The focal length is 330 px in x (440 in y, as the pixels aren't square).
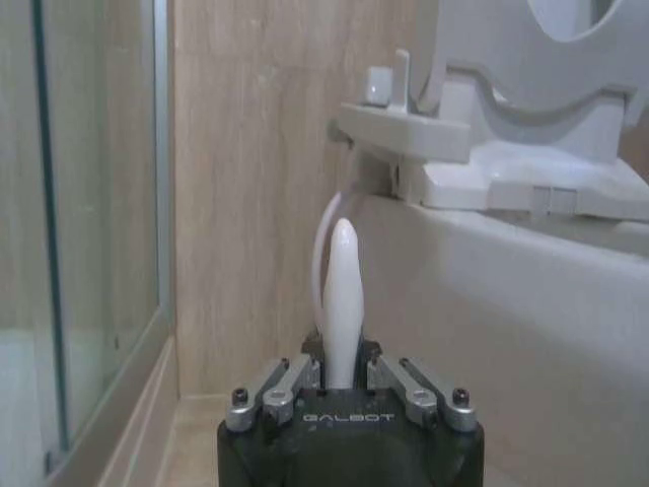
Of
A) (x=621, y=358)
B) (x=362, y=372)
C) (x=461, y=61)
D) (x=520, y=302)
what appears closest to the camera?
(x=362, y=372)

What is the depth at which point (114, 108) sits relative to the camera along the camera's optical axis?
0.494 meters

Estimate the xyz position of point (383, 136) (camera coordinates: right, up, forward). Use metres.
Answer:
(0.061, 0.089, 0.348)

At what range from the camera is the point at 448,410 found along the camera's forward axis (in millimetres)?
124

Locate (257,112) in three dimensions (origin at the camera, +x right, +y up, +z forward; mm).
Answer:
(-155, 228, 733)

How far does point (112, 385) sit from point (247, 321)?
1.163 ft

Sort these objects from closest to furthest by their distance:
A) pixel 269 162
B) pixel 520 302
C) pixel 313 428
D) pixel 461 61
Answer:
pixel 313 428
pixel 520 302
pixel 461 61
pixel 269 162

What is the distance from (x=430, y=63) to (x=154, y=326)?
612 millimetres

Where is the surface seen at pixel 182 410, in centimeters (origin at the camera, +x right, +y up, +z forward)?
(-33.4, -28.2, 75.8)

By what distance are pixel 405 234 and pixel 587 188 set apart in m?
0.299

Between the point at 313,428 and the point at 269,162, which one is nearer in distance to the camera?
the point at 313,428

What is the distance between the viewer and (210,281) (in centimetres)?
77.4

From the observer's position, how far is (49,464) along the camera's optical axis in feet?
1.145

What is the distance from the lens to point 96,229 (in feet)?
1.443

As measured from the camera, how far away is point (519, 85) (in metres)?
0.480

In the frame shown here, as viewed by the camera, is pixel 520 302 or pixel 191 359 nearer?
pixel 520 302

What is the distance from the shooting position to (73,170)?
1.252 ft

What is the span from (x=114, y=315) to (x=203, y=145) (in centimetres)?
34.0

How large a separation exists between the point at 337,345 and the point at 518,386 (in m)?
0.209

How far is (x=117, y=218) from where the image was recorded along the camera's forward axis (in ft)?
1.665

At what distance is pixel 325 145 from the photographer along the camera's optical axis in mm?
780

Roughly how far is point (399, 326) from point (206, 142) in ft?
1.701
